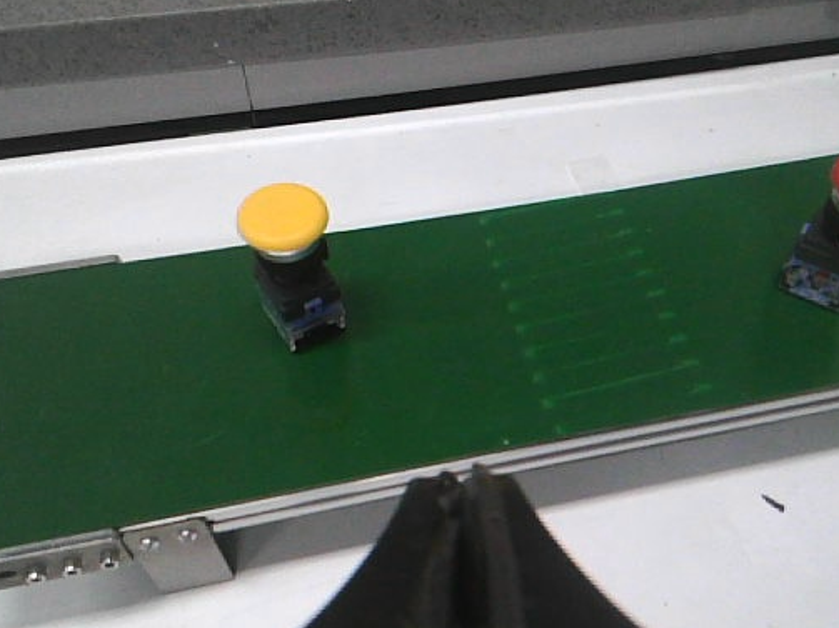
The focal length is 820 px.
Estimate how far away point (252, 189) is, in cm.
54.4
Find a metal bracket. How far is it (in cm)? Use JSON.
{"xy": [179, 553], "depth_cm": 35.6}
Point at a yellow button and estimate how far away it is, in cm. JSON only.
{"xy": [282, 217], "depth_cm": 33.6}
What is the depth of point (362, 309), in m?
0.40
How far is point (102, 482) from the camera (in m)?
0.34
